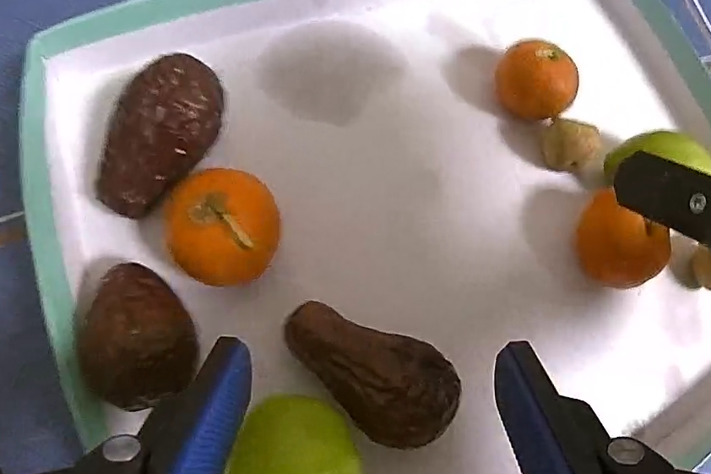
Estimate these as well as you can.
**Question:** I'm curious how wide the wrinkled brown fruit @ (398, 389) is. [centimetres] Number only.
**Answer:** 2.6

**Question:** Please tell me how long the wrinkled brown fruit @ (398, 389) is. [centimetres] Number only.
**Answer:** 5.2

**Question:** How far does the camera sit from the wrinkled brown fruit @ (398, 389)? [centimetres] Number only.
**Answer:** 13.8

